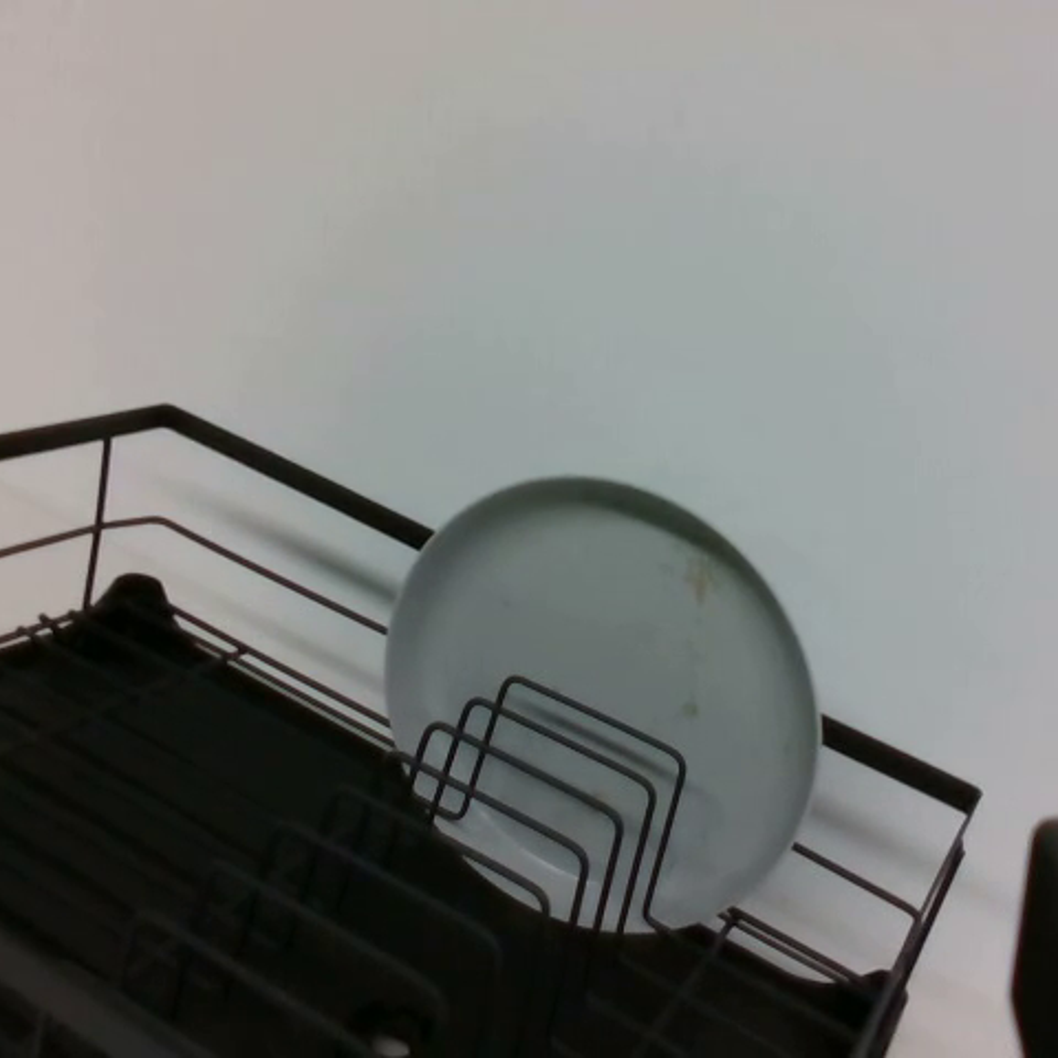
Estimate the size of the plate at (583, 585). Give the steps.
Physical span ≈ 19.3 cm
Edges: (475, 507), (732, 905)
Span in the image = √((732 − 475)² + (905 − 507)²) = 474 px
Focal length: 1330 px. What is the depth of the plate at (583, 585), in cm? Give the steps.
Depth = focal length × physical span ÷ span in the image = 1330 × 19.3 ÷ 474 = 54.2 cm
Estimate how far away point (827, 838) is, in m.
0.622
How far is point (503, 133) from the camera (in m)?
0.599
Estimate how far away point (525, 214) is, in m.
0.607
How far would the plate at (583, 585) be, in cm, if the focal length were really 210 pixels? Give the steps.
Depth = focal length × physical span ÷ span in the image = 210 × 19.3 ÷ 474 = 8.6 cm
